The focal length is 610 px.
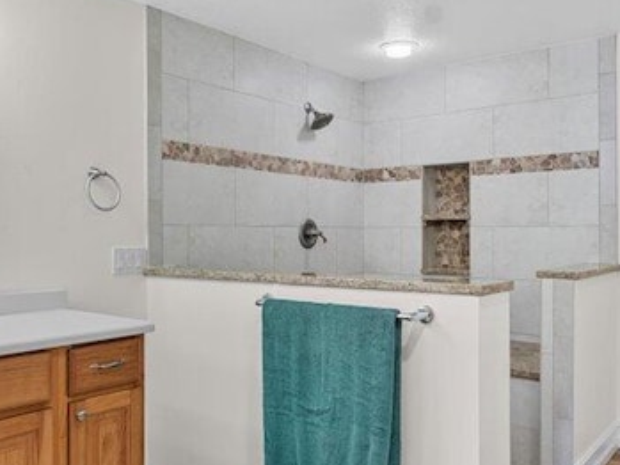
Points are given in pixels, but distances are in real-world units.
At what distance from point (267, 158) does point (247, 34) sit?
67cm

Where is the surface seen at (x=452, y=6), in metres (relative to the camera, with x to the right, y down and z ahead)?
(0.65, -1.04, 2.79)

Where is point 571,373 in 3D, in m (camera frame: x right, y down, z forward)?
(1.10, 0.60, 2.56)

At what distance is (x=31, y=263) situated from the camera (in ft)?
7.71

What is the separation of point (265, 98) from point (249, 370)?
170 cm

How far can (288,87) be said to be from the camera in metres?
3.58

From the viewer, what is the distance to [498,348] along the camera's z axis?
183 centimetres

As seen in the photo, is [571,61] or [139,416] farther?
[571,61]

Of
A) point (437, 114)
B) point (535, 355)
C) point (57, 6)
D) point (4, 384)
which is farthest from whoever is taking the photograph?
point (437, 114)

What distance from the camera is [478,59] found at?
363 centimetres

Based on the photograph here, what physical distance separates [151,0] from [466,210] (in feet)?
7.29

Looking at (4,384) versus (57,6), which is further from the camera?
(57,6)

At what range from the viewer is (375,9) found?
2826mm

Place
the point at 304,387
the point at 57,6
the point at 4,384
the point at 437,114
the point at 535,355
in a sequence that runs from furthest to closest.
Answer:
the point at 437,114 > the point at 535,355 > the point at 57,6 > the point at 304,387 > the point at 4,384

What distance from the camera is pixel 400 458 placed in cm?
185

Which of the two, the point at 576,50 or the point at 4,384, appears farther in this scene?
the point at 576,50

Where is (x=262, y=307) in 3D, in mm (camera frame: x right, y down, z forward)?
(-169, 266, 2141)

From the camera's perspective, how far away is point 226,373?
93.0 inches

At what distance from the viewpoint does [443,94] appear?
3791 mm

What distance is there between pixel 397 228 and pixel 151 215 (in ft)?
5.90

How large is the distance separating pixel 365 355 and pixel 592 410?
1.60 metres

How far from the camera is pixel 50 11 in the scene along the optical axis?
242 cm

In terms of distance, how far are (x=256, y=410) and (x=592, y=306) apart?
63.6 inches
